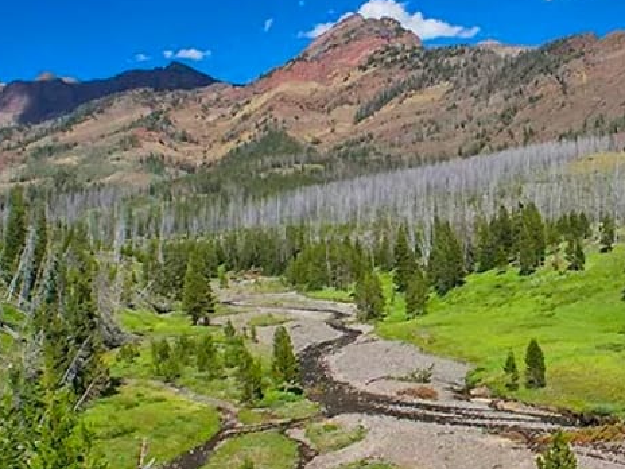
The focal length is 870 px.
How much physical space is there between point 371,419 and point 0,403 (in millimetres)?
27012

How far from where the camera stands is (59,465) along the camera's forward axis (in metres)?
27.7

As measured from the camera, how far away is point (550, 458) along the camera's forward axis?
2404 cm

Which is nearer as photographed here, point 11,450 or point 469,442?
point 11,450

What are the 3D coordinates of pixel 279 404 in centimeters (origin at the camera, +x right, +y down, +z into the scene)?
(-271, 1449, 7452)

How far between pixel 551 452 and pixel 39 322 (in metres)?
55.3

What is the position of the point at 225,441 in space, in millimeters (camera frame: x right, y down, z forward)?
(-6165, 14935, 63682)

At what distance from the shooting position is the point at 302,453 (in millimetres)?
59845

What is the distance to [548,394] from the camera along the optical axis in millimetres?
72393

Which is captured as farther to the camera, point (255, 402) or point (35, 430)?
point (255, 402)

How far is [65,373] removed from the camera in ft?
229

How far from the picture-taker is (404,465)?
54.9 m

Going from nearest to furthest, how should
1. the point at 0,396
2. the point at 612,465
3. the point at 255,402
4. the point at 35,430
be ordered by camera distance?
the point at 35,430 < the point at 612,465 < the point at 0,396 < the point at 255,402

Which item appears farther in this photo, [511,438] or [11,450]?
[511,438]

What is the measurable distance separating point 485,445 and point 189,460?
20108 mm

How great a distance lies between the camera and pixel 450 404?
7355 centimetres

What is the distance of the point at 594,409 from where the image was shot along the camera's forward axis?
219 ft

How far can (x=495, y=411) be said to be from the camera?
70274mm

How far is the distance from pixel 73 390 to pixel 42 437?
41787 mm

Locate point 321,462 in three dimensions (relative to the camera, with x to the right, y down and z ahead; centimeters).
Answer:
(62, 1505, 5740)

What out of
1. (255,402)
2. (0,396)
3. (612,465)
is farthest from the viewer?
(255,402)

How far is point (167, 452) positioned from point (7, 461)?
84.0 feet

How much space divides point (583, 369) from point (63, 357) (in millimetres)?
44642
